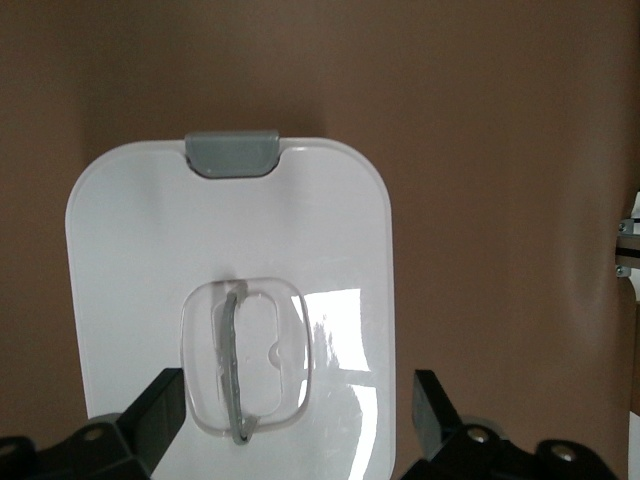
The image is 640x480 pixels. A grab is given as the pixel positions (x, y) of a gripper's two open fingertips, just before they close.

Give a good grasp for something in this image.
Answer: [[220, 448], [262, 399]]

